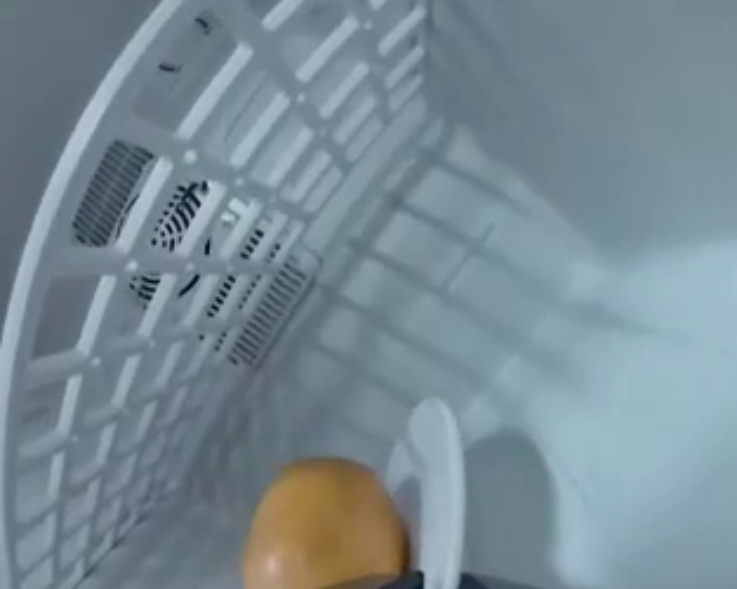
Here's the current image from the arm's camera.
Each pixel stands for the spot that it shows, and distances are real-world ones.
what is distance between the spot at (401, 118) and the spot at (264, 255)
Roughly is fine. 12 centimetres
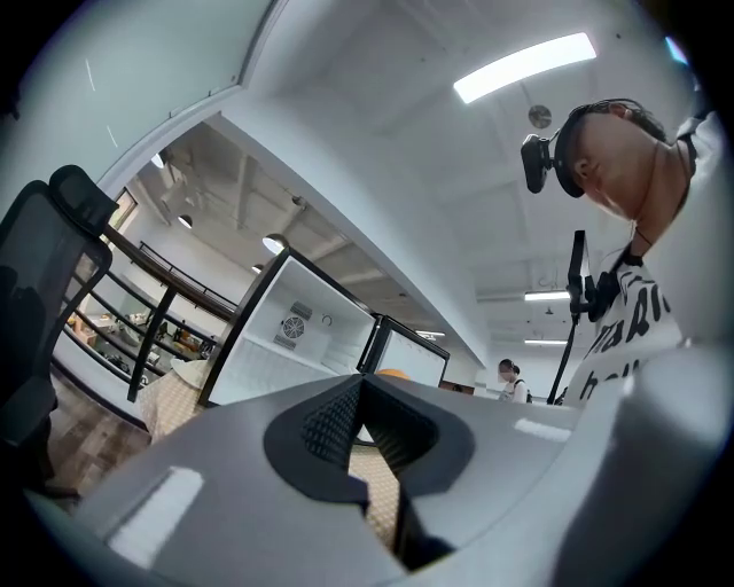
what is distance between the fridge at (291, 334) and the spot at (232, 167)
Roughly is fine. 421 centimetres
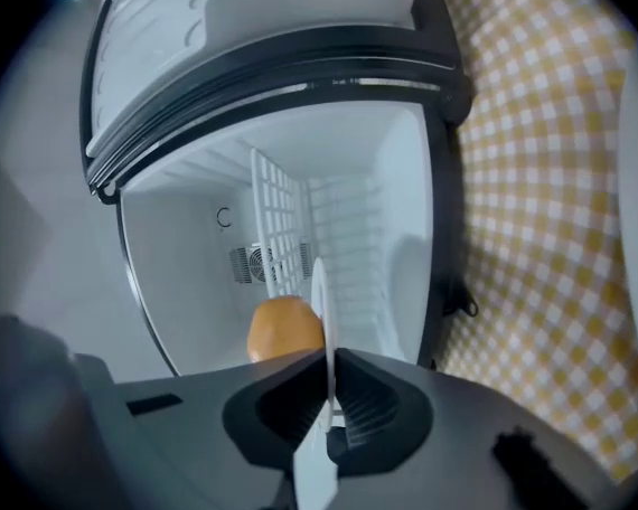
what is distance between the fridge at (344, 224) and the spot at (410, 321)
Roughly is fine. 23 centimetres
